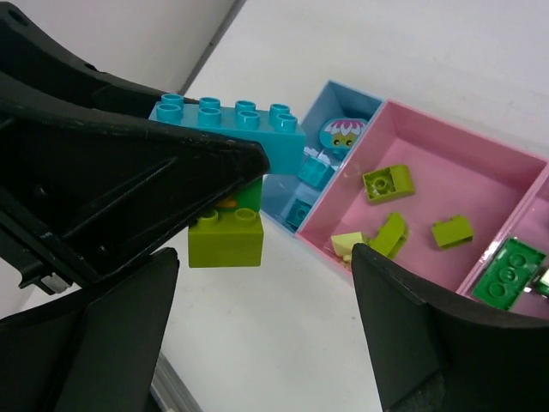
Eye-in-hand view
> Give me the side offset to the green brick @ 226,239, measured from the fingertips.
16 millimeters to the left
